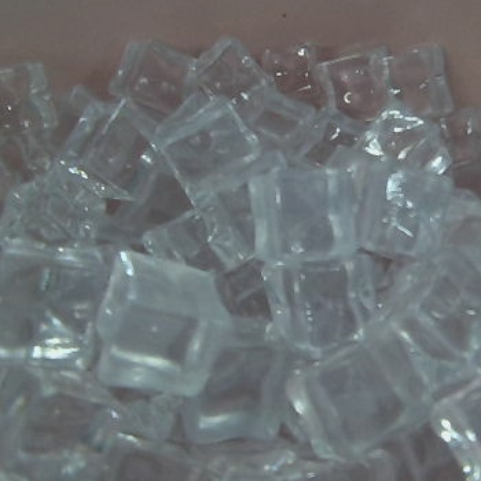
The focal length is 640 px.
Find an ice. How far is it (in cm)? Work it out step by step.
Pixel: (162, 319)
Edge pixels: (100, 314), (222, 341)
Span in pixels = √((222 − 100)² + (341 − 314)²) = 125 px
Physical span ≈ 2.5 cm
Distance = focal length × physical span ÷ span in pixels = 640 × 2.5 ÷ 125 = 12.8 cm
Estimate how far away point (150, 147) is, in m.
0.181
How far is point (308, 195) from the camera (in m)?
0.155
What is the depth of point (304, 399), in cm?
13.0
